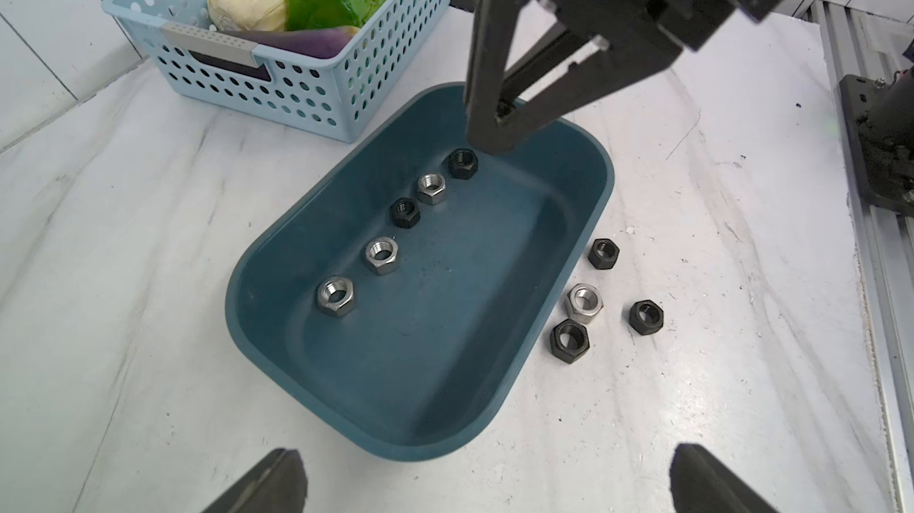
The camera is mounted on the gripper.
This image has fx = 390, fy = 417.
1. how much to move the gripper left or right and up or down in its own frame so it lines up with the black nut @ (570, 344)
6.9 centimeters right / 9.2 centimeters down.
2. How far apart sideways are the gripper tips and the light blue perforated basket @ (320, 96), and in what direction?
12.0 centimeters left.
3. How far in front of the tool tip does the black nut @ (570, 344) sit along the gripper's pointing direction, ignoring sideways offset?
14.5 centimeters.
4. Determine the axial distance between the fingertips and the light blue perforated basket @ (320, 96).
26.4 centimeters.
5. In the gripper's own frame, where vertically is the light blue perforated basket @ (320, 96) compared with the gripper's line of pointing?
4.3 centimeters up.
